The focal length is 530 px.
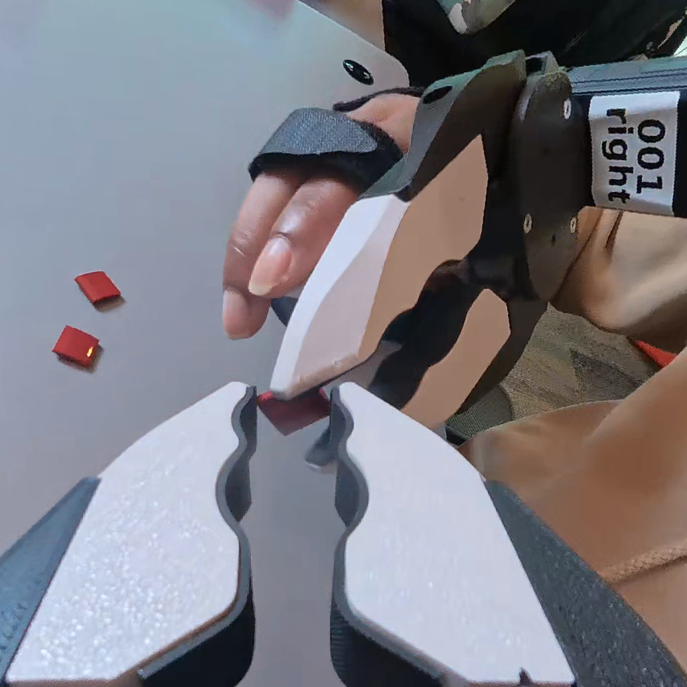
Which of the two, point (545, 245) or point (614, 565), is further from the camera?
point (614, 565)

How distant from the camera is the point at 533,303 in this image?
21.0 centimetres

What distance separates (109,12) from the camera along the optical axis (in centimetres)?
42.5

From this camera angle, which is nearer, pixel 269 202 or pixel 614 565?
pixel 269 202

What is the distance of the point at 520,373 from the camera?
1.806 m

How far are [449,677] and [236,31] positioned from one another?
55.1cm

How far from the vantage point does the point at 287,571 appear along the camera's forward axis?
0.789ft

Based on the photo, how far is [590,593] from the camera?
7.3 cm

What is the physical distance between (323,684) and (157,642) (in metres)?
0.196

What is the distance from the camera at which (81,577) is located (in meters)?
0.068

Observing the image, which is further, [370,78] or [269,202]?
[370,78]

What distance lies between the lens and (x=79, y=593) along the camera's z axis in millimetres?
66

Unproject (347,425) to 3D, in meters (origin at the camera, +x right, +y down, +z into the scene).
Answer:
(0.000, 0.018, 0.112)

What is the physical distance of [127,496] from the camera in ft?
0.277

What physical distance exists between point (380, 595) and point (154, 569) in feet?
0.106

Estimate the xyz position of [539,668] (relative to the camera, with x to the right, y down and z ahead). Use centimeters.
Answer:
(2.4, 4.0, 6.2)
